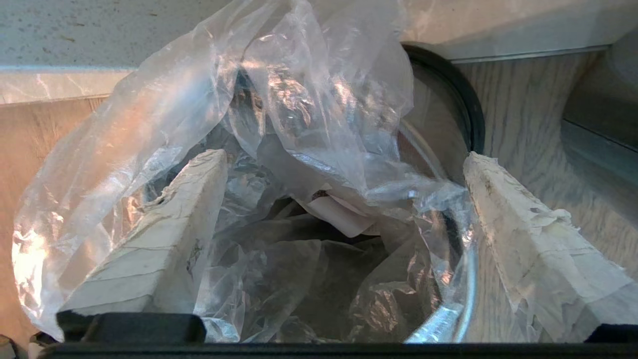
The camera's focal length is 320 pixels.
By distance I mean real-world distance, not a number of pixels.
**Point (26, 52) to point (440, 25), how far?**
16.2 inches

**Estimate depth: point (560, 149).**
15.1 inches

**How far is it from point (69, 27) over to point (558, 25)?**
19.0 inches

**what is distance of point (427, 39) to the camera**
15.7 inches

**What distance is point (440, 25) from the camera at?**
15.3 inches

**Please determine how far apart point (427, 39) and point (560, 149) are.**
8.3 inches

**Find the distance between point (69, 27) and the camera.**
10.8 inches

